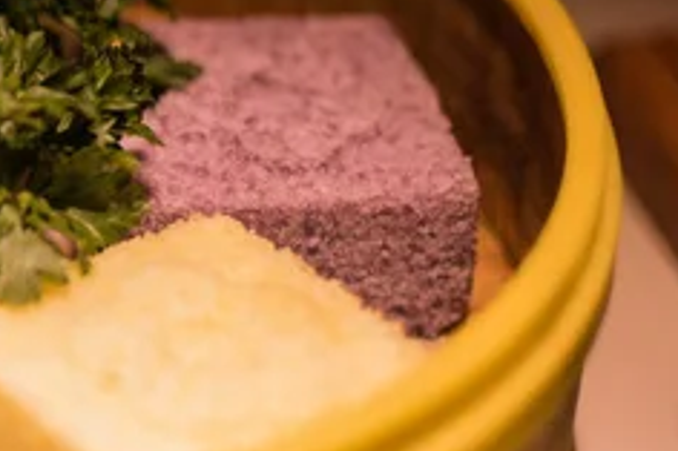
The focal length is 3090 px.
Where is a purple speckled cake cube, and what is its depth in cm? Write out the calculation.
Pixel: (323, 156)
Edge pixels: (150, 30), (472, 268)
Size in the image = √((472 - 150)² + (268 - 30)²) = 400 px
Real size ≈ 5.3 cm
Distance = focal length × real size / size in the image = 3090 × 5.3 / 400 = 40.9 cm
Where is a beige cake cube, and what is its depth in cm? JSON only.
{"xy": [147, 363], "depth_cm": 36.0}
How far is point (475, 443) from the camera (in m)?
0.337
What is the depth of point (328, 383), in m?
0.358
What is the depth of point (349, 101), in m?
0.424
